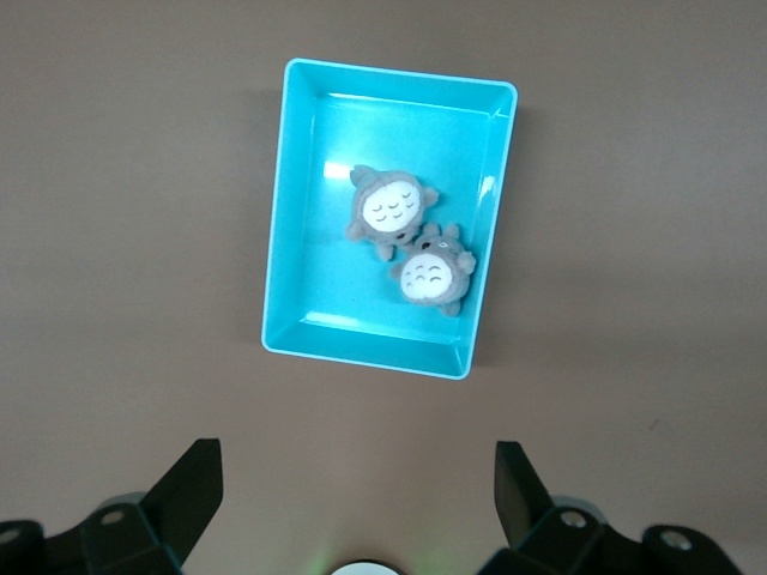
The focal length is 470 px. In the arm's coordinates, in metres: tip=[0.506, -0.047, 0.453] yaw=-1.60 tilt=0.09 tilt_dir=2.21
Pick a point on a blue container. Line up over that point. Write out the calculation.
Blue container: at (278, 240)
Spot straight below the gripper: (404, 289)
Error right in the image ~ -0.143 m
Error up in the image ~ 0.071 m
Image right, in the arm's axes = (cos(yaw), sin(yaw)) = (cos(-1.60), sin(-1.60)) = (-0.029, -1.000)
Image up, in the arm's axes = (-sin(yaw), cos(yaw)) = (1.000, -0.029)
Move = error right * image right + error up * image up = -0.143 * (-0.029, -1.000) + 0.071 * (1.000, -0.029) = (0.075, 0.141) m
New position = tip + move = (0.506, -0.047) + (0.075, 0.141) = (0.581, 0.094) m
Distance to move = sqrt(0.075**2 + 0.141**2) = 0.160 m
Lined up before the move (within 0.02 m)? 0.160 >= 0.02, so no
